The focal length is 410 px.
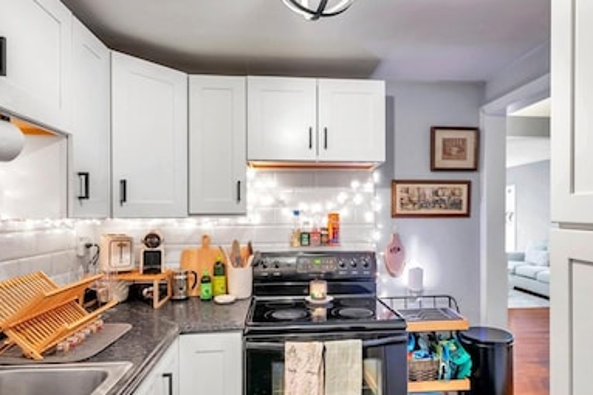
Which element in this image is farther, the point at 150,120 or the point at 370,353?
the point at 150,120

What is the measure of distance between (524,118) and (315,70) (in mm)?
3908

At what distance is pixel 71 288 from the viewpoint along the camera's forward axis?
1649 mm

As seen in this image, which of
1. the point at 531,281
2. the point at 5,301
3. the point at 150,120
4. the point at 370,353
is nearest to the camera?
the point at 5,301

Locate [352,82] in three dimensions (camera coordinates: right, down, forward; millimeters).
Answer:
(345, -685, 2505)

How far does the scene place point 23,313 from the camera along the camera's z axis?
1434 mm

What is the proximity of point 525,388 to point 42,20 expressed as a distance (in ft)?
12.9

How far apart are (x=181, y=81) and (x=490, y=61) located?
74.1 inches

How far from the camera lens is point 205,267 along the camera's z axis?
2522mm

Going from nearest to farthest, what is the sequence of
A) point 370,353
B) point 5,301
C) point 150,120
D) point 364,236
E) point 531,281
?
point 5,301
point 370,353
point 150,120
point 364,236
point 531,281

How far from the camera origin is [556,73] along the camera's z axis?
944 millimetres

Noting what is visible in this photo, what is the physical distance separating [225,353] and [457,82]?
7.93 feet

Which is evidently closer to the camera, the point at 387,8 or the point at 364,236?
the point at 387,8

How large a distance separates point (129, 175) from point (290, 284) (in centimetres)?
111

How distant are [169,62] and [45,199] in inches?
52.1

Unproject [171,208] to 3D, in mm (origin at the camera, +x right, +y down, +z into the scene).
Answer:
(-713, 69, 2408)

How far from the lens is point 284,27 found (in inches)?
84.0

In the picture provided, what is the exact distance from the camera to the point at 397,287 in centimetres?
287

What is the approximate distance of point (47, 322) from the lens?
155cm

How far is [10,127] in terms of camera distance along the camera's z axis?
123 cm

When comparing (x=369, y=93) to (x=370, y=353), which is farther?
(x=369, y=93)

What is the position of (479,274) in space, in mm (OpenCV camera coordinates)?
(1336, 567, 2904)

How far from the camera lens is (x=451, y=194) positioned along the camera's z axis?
2.95 meters
